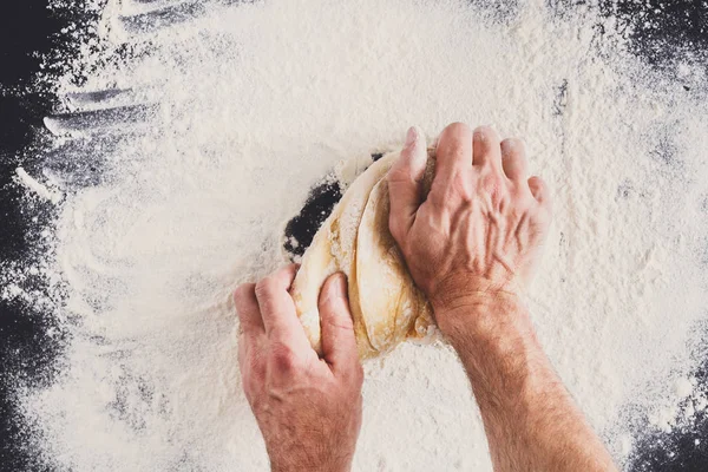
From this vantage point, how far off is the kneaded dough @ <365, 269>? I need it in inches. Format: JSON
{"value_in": 24.9}
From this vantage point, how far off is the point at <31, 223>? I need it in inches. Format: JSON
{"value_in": 27.3}
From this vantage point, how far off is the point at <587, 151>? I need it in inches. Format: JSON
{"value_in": 27.6}
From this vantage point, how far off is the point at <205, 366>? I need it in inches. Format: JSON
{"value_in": 27.1}
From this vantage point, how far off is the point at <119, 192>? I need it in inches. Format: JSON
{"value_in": 27.3}
